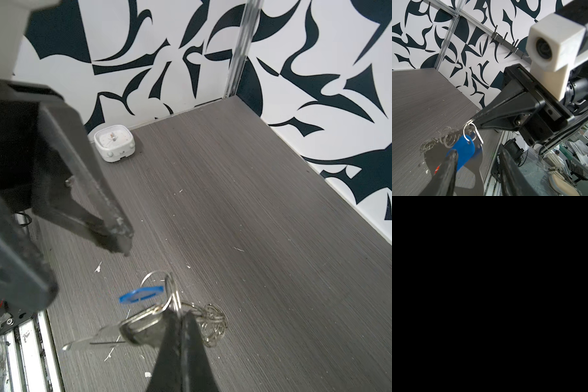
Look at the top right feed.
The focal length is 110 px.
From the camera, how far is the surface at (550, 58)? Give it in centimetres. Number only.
9.4
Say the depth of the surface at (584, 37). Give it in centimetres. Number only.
8.1
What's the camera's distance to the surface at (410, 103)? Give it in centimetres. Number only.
48.4
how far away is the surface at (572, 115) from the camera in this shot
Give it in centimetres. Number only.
13.0
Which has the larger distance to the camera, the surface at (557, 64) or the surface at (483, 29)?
surface at (483, 29)
